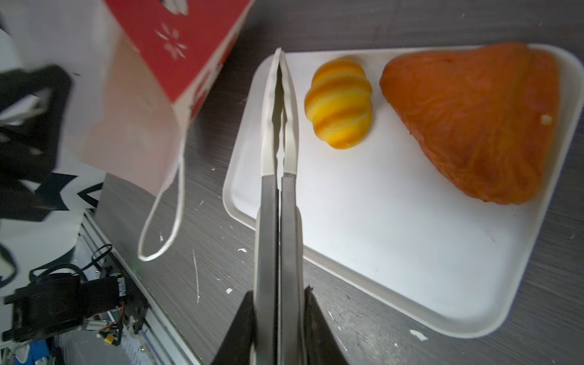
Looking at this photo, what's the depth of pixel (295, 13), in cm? 28.8 centimetres
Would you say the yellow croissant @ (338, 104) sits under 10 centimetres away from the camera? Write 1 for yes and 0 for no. 0
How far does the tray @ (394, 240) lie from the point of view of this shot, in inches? 7.7 inches
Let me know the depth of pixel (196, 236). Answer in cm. 34.7 centimetres
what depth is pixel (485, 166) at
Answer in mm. 145 millimetres
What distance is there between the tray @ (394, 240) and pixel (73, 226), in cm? 82.3 centimetres
